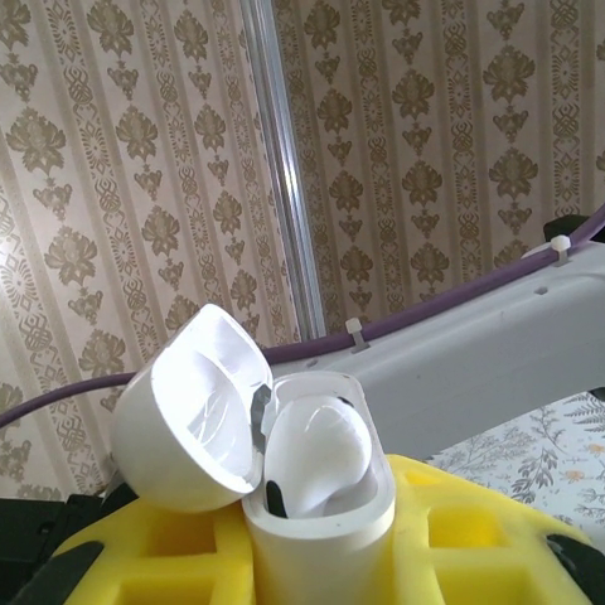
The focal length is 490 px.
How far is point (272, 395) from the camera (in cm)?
9.0
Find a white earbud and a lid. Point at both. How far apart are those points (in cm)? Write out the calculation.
White earbud: at (318, 454), depth ≈ 6.8 cm
Lid: at (187, 454), depth ≈ 5.6 cm
Difference in the image plane ≈ 1.5 cm
Depth difference = 6.8 - 5.6 = 1.2 cm
Total distance = sqrt(difference in the image plane^2 + depth difference^2) = sqrt(1.5^2 + 1.2^2) = 1.9 cm
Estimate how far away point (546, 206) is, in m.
0.701
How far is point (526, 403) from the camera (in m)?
0.208
